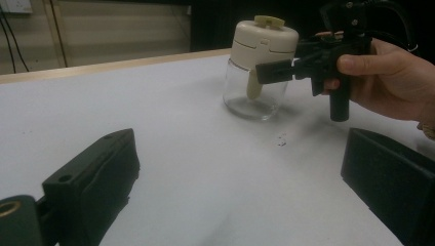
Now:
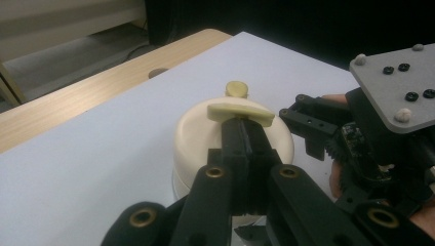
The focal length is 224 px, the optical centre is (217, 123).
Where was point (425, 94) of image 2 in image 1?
moved
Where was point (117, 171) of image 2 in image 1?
[183, 86]
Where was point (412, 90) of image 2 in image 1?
moved
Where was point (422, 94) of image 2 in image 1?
moved
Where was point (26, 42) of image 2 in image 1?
[95, 62]
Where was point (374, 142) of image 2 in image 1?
[335, 17]
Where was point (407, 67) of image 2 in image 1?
moved
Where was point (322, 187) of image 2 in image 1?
[322, 112]
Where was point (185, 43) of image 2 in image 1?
[226, 50]
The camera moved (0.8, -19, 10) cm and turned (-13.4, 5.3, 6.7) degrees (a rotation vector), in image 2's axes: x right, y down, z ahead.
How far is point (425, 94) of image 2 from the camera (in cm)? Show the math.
Match in image 1: it moved, so can't triangulate
Estimated depth ~ 9.7 cm
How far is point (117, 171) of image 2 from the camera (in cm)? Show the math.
Match in image 1: (183, 86)
Lens distortion: small
With the camera's turn undone = (183, 86) rotated by (13.4, -5.3, -6.7) degrees = (151, 34)
Shift in y = 34 - 171 = -137 px
Pixels from centre = 34 - 123 = -89 px
Depth = (focal length * move down - pixels from centre * move ahead) / shift = (224 * (-19) - (-89) * 10) / (-137) = (-4256 - (-890)) / (-137) = -3366 / (-137) = 24.6 cm
